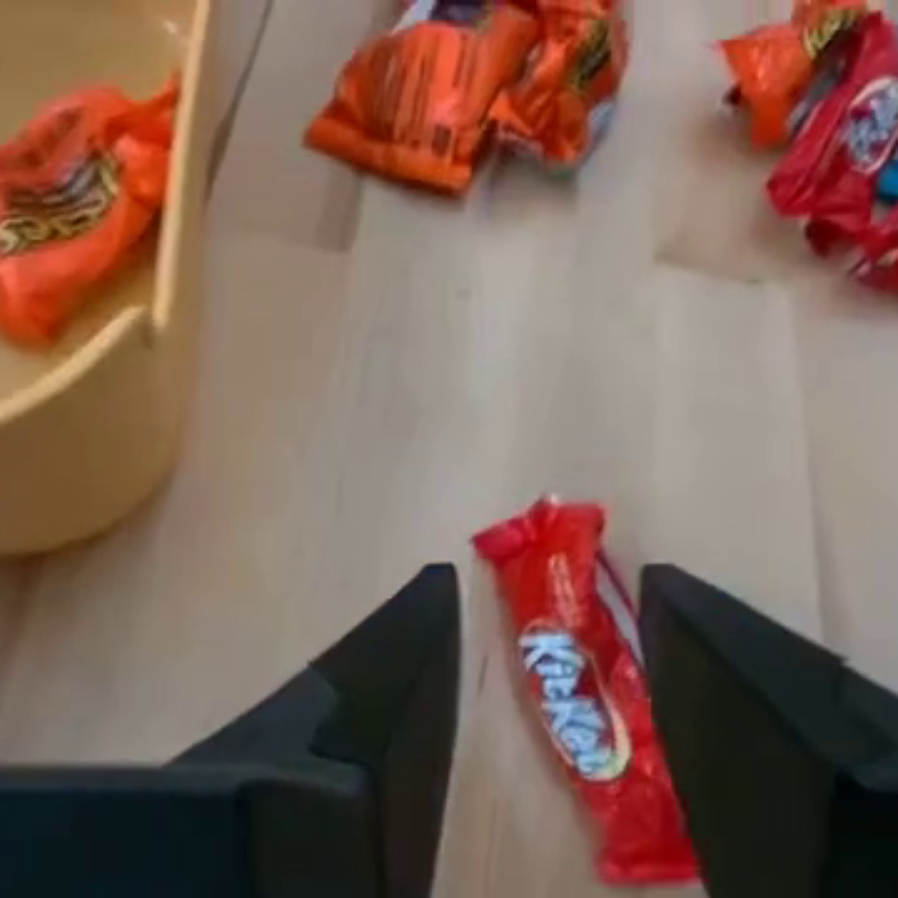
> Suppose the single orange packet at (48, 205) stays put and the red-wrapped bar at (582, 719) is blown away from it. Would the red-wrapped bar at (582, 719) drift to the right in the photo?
yes
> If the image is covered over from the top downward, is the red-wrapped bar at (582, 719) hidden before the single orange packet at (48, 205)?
no
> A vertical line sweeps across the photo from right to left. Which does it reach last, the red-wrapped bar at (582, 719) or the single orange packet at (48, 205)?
the single orange packet
